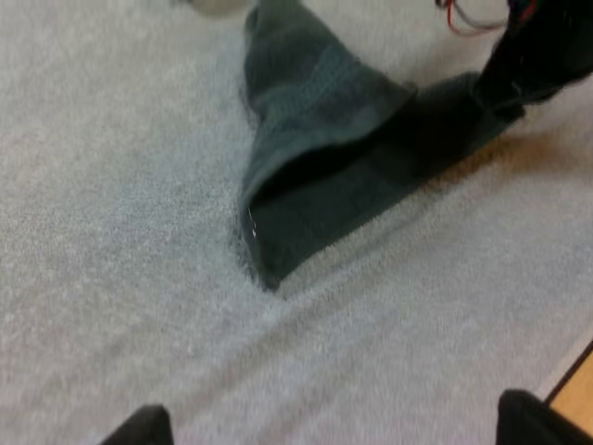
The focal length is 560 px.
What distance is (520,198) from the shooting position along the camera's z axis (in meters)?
0.458

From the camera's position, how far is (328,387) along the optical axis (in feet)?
1.203

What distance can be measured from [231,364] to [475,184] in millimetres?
243

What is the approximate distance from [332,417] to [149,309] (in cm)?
13.4

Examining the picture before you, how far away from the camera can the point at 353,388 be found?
1.210ft

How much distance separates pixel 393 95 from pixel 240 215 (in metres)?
0.164

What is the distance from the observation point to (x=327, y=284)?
0.398 metres

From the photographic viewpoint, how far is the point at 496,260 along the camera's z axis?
1.406 feet

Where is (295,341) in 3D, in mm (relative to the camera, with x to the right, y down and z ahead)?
(-10, 73, 375)

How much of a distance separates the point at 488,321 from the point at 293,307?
142 mm

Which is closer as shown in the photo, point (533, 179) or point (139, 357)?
point (139, 357)

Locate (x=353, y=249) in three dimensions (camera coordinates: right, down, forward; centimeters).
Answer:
(3.2, 1.3, 41.5)

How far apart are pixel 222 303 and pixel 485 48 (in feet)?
1.094

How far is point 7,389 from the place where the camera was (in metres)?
0.323

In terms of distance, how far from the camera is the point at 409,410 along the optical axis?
36.7cm

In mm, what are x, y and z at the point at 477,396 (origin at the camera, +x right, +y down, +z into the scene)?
(113, 111, 384)

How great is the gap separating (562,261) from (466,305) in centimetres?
9.5

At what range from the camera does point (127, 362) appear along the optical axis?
34.1 centimetres

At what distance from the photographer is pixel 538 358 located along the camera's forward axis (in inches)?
15.78

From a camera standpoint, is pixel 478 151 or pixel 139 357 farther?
pixel 478 151
